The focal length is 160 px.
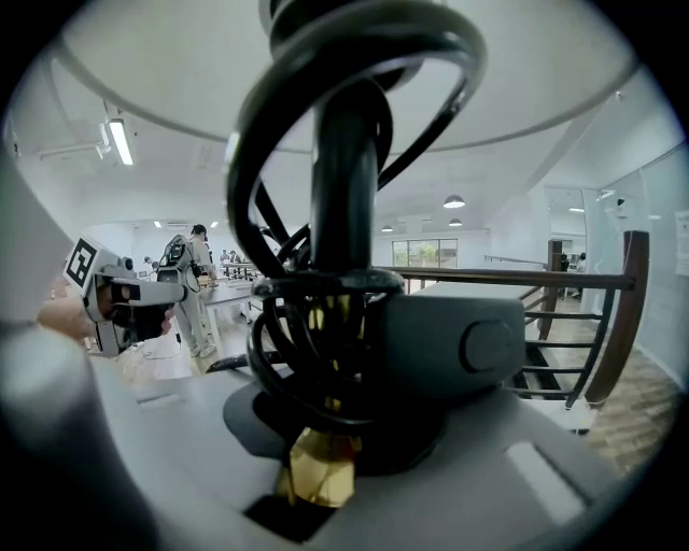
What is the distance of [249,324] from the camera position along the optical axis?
2.475 metres

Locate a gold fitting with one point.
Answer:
(321,467)

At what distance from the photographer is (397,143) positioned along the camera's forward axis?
296.3 cm

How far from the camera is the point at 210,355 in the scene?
145.6 centimetres

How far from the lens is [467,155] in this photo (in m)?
2.743

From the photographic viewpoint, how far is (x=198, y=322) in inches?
52.13
